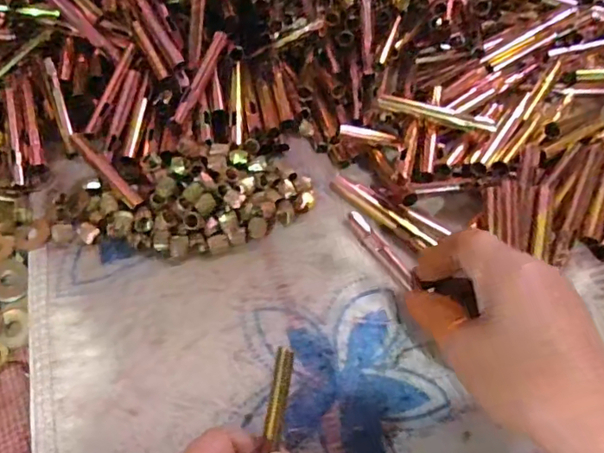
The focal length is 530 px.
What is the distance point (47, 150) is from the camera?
1.218ft

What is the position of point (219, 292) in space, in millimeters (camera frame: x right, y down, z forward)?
(-51, 40, 318)

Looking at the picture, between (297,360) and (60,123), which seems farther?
(60,123)

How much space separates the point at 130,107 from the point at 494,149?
0.852ft

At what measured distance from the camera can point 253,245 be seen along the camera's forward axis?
34.3 centimetres

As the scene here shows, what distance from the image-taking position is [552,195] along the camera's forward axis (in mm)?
374

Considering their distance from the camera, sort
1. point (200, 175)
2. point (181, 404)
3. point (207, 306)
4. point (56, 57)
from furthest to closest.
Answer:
point (56, 57) → point (200, 175) → point (207, 306) → point (181, 404)

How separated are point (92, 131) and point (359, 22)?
0.224 m

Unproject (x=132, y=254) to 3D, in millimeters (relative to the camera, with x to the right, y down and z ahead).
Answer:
(-108, 18, 329)

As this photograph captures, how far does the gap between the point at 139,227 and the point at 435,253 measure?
178mm

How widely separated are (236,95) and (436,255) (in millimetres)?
190

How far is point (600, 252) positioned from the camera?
1.220 ft

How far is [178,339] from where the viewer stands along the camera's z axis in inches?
11.66

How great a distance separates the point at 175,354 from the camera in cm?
29.1

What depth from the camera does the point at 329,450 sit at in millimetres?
286

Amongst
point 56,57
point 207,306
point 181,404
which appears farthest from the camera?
point 56,57

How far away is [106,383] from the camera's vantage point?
0.906ft

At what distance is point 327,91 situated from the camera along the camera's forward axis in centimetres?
43.8

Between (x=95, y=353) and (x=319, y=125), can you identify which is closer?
(x=95, y=353)

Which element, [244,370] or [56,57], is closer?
[244,370]

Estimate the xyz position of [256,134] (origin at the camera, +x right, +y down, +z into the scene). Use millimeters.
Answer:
(-34, -66, 387)

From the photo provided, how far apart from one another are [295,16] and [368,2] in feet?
0.196
